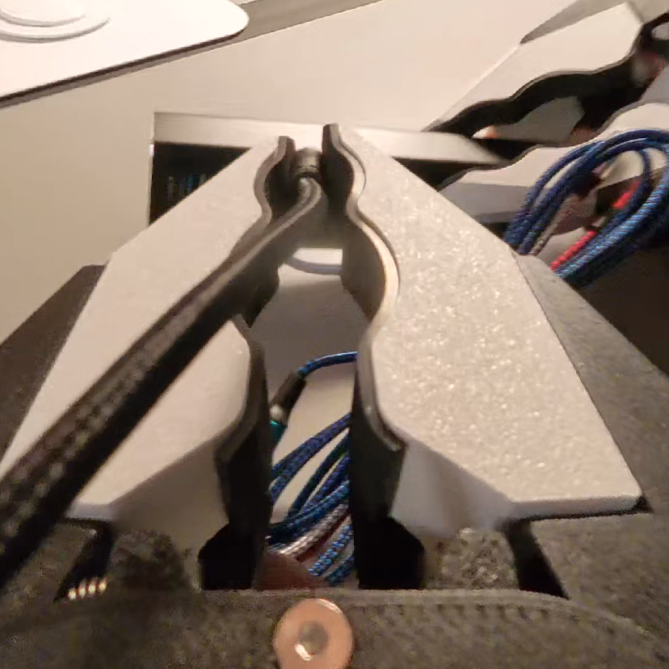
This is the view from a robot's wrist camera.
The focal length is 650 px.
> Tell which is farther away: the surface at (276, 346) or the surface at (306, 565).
the surface at (276, 346)
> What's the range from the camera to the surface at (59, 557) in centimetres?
6.5 cm
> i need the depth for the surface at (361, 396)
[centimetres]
7.9 cm
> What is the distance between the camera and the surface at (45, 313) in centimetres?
8.7 cm
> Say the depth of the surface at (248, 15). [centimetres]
41.9 cm
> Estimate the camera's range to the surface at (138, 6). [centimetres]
40.5 cm
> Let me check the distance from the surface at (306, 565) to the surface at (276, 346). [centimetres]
8.4 cm
